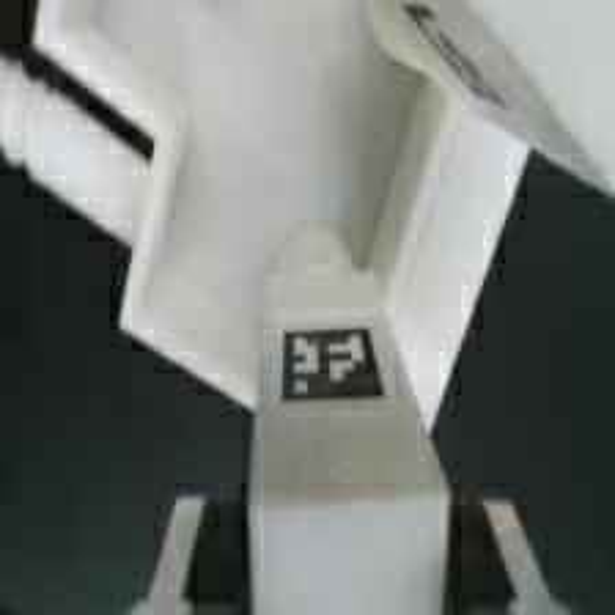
1. Tell me how far it is between the spot at (166, 160) and the spot at (380, 138).
A: 13 cm
B: 3 cm
C: 7 cm
D: 2 cm
C
2. Could you work out the distance between the spot at (391, 221) and the spot at (6, 328)?
A: 6 cm
B: 13 cm
B
3. Need the farther of the spot at (61, 267) and the spot at (523, 457) from the camera.
A: the spot at (523, 457)
B: the spot at (61, 267)
A
4. Is the camera more than 7 cm away from the spot at (6, 328)?
A: Yes
B: No
A
5. Estimate the distance from the camera to the spot at (278, 146).
A: 14 cm
B: 23 cm
C: 39 cm
A
